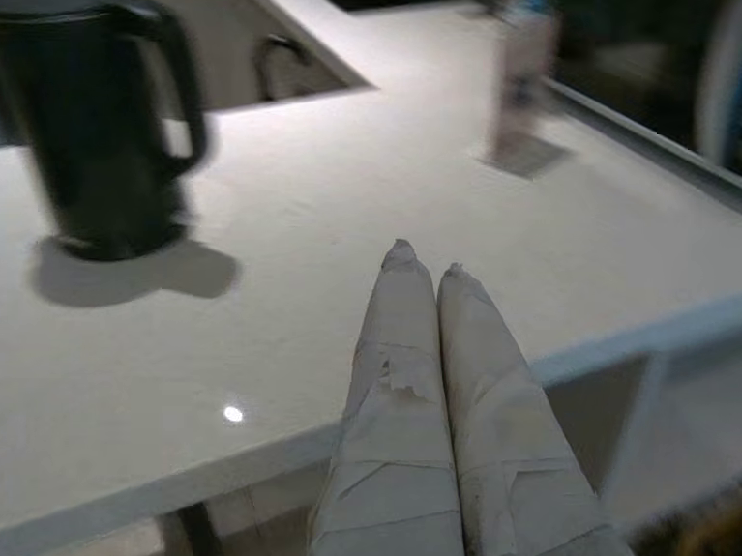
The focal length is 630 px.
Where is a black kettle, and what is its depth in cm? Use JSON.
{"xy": [62, 48], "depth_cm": 47.3}
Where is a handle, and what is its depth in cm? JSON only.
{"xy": [148, 21], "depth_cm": 47.7}
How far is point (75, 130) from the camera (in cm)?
51.1
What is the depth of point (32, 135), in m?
0.52
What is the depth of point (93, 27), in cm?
46.9
